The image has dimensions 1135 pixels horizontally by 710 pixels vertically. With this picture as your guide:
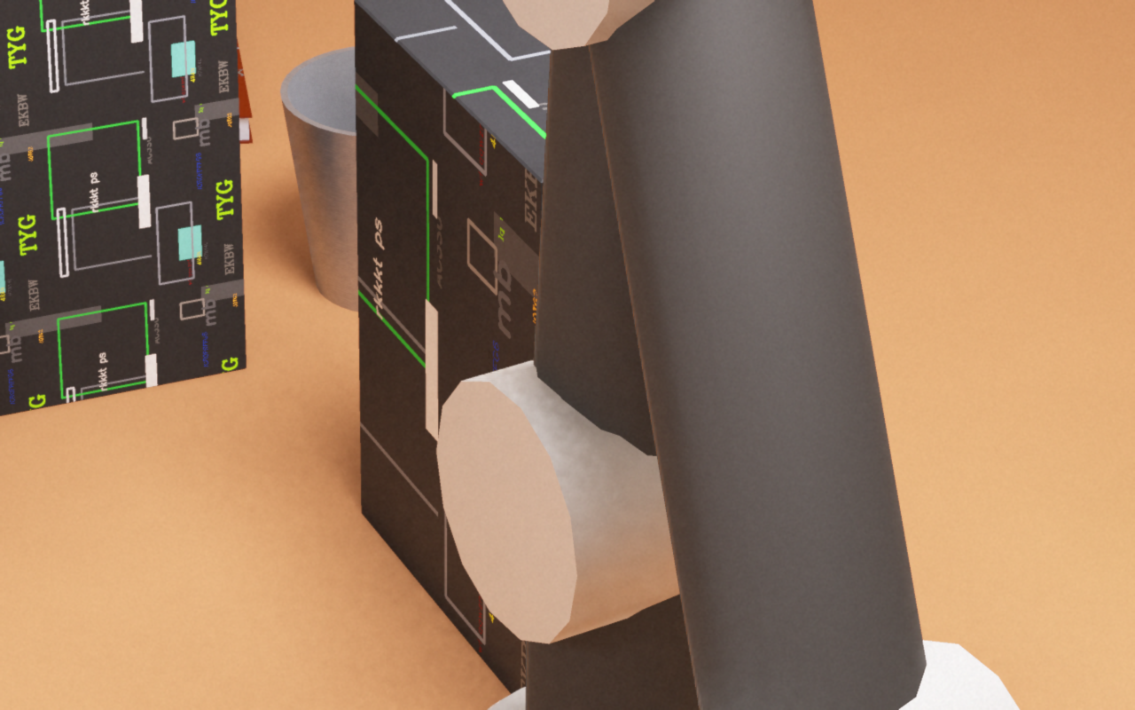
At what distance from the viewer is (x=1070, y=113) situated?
197.6cm

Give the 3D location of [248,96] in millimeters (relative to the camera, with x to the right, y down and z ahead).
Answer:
(-149, -121, 1981)

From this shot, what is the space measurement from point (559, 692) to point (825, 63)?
2.171 ft

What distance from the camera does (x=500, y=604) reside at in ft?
4.608

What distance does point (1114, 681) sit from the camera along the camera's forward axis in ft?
5.150

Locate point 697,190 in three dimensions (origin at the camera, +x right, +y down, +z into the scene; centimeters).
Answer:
(3.8, -4.8, 124.3)

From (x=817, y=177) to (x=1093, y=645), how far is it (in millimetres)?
393

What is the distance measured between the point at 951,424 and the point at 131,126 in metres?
0.353

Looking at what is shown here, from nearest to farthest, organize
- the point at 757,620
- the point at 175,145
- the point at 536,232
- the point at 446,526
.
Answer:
the point at 757,620 → the point at 536,232 → the point at 446,526 → the point at 175,145

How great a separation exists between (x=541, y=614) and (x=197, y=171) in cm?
38.9

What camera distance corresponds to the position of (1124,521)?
5.467 feet

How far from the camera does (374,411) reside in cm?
162.5

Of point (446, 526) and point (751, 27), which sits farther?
point (446, 526)

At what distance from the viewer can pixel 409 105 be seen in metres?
1.525

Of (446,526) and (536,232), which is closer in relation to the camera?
(536,232)

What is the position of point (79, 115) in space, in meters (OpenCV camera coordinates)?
(-0.192, -0.094, 1.674)

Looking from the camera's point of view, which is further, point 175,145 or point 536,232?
point 175,145

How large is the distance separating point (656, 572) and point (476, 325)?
172 millimetres

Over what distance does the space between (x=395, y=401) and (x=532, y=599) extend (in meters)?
0.234

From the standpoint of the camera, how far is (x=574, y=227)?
1.325 metres

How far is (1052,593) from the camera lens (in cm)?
162.1

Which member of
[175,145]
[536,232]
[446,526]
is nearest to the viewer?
[536,232]

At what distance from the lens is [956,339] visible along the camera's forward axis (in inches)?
70.47
